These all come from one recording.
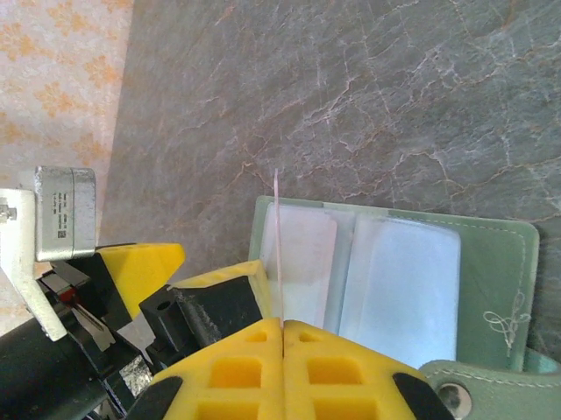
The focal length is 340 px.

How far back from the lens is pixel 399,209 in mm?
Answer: 156
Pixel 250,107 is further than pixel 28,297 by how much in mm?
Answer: 121
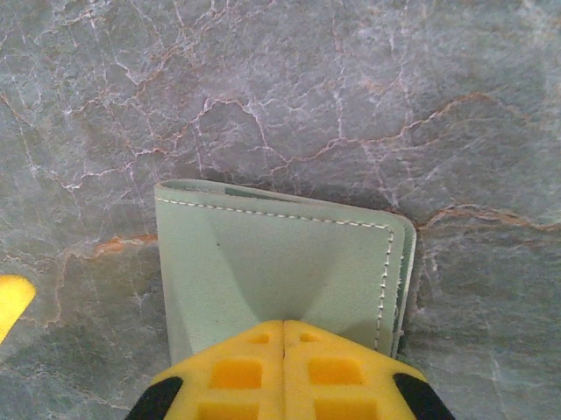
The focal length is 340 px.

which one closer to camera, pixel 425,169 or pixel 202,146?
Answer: pixel 425,169
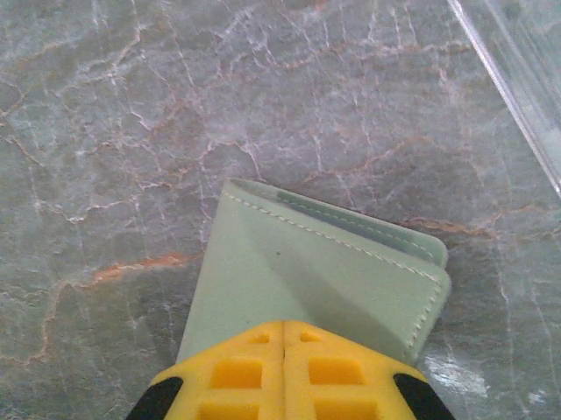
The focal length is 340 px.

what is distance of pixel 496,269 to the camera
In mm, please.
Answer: 102
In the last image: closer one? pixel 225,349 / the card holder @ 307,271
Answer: pixel 225,349
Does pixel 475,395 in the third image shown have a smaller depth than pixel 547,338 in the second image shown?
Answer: Nope
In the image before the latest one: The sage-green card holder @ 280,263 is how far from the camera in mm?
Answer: 94
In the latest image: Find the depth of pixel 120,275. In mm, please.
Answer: 154
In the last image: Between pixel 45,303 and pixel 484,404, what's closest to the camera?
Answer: pixel 484,404
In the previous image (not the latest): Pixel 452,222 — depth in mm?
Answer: 84
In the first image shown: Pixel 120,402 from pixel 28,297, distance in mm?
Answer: 61
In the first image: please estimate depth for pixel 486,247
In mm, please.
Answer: 127
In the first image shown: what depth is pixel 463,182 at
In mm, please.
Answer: 137
